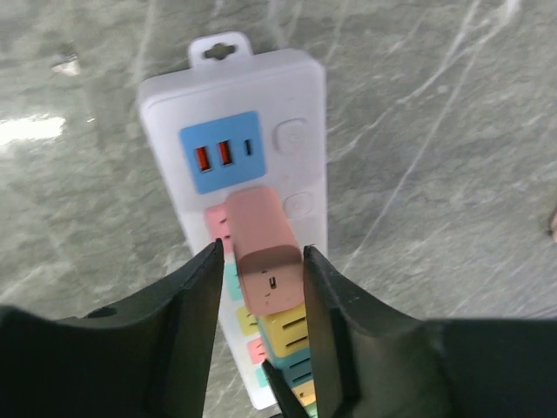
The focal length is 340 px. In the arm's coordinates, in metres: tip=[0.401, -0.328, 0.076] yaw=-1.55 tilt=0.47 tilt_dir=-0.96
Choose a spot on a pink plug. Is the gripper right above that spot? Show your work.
Pink plug: pixel (267, 252)
Spot straight below the gripper: (263, 251)
Gap right in the image ≈ -0.002 m
Gap up in the image ≈ 0.007 m
Image right, in the arm's axes = (cos(yaw), sin(yaw)) = (cos(-1.55), sin(-1.55)) = (0.021, -1.000)
Image up, in the arm's axes = (-sin(yaw), cos(yaw)) = (1.000, 0.021)
Move = gap right × image right + gap up × image up = -0.002 × (0.021, -1.000) + 0.007 × (1.000, 0.021) = (0.007, 0.002) m
New position = tip + move = (0.401, -0.328) + (0.007, 0.002) = (0.408, -0.326) m
Distance to move = √(0.007² + 0.002²) = 0.007 m
Lined up (within 0.02 m)? 0.007 < 0.02, so yes
